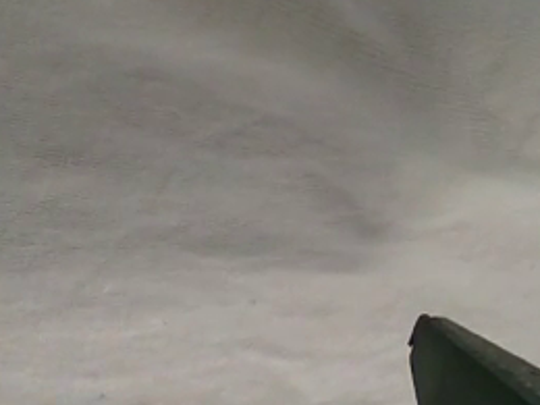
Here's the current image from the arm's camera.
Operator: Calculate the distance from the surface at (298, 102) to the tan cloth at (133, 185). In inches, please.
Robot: 1.2
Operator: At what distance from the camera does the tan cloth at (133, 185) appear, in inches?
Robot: 5.5
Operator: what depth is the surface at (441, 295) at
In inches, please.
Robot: 7.7
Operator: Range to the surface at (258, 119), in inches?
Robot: 5.4
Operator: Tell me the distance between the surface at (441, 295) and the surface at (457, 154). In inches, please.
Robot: 1.8
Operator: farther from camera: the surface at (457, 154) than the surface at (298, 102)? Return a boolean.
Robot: True
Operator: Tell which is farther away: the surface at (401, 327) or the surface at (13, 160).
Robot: surface at (401, 327)
